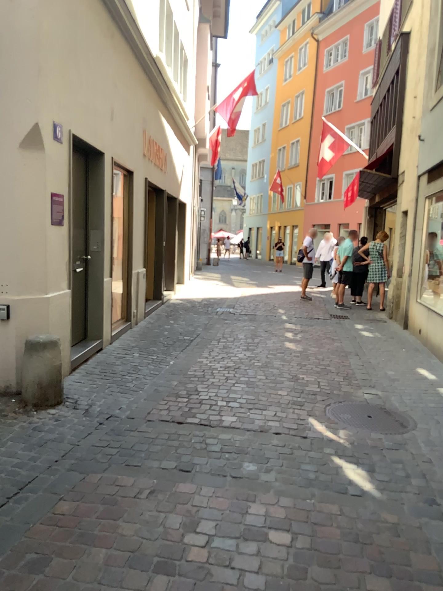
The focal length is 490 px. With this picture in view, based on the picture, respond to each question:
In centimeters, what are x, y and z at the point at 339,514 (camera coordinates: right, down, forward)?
(61, 116, 256)

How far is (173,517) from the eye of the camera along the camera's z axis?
2.44m

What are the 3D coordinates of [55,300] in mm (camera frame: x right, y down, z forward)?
(-1489, 57, 4359)

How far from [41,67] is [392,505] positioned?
158 inches

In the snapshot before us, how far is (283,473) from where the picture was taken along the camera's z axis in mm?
2992

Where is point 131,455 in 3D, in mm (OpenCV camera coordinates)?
(-587, 1038, 3156)

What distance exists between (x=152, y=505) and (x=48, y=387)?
5.82 ft

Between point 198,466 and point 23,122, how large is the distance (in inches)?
118

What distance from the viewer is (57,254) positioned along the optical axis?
4.39 metres

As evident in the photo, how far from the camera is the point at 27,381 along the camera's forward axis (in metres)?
3.89

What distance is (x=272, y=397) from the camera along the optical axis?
14.5 feet

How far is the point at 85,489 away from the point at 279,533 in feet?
3.56

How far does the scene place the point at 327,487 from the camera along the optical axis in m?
2.86

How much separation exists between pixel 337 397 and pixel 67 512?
2830 mm

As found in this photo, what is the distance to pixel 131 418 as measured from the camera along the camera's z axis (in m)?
3.80

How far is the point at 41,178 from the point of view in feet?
13.5

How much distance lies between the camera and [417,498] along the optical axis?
2.81m
